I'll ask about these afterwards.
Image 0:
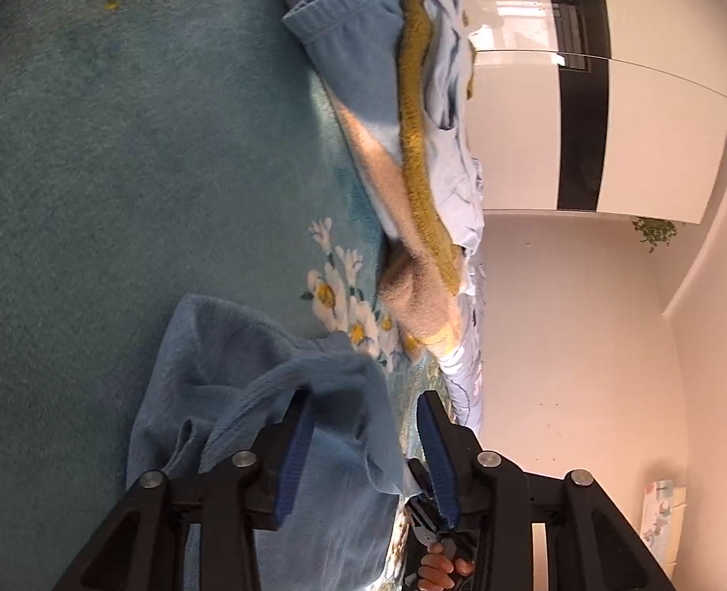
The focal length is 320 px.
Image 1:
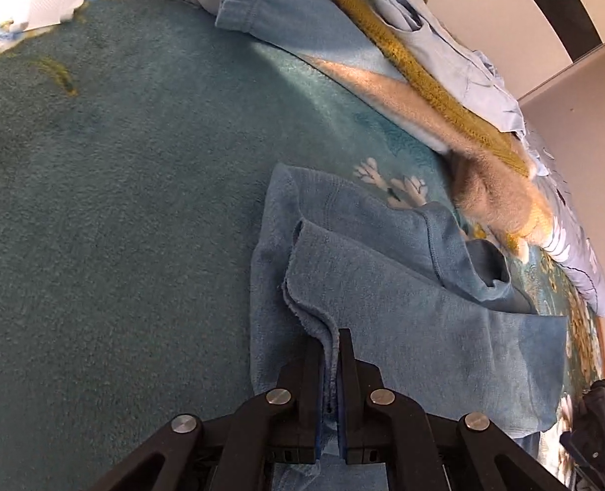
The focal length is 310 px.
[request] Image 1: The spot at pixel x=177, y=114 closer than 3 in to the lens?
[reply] Nope
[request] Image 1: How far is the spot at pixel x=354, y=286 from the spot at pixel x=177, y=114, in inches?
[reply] About 5.4 in
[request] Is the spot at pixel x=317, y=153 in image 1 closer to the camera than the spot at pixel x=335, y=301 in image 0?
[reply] Yep
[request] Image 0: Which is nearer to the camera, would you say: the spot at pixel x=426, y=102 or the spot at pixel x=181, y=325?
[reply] The spot at pixel x=181, y=325
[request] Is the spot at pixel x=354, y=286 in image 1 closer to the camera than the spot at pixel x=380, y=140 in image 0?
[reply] Yep
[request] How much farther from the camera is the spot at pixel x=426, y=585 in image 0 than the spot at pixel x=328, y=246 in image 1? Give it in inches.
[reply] 3.9 in
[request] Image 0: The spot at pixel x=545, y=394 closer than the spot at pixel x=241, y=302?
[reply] Nope
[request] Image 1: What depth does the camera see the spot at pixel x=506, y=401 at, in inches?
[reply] About 7.1 in
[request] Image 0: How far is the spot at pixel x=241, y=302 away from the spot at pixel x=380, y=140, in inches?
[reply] About 6.7 in
